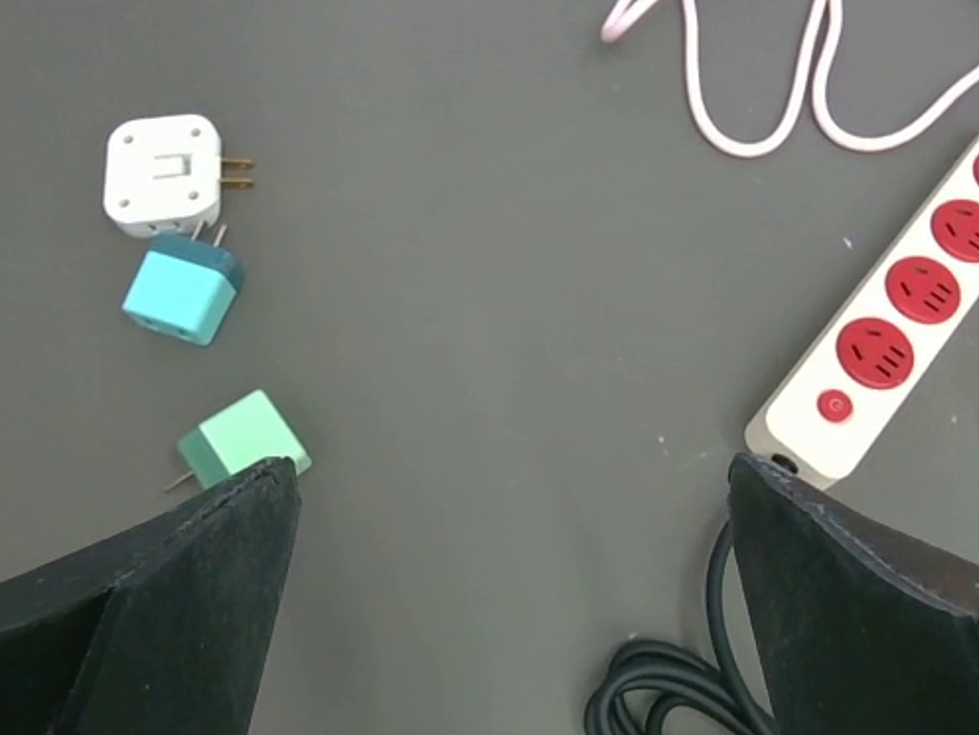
Query: If the photo is flipped horizontally, on which side of the teal charger would the power strip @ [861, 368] appear: right or left?
Result: left
Query: If the image were mirrored left-to-right, which side would the power strip be on relative to the teal charger, right or left?
Result: left
